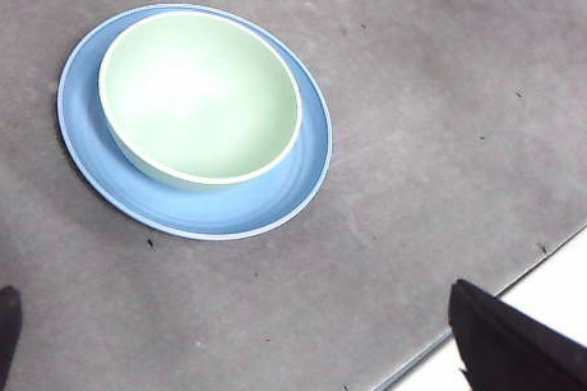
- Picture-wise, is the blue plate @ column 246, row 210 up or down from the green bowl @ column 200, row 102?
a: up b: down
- b
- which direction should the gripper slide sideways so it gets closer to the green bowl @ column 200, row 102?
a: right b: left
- b
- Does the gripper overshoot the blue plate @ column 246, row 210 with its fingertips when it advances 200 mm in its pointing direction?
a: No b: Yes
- a
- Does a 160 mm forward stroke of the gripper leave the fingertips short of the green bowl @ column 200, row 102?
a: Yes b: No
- a
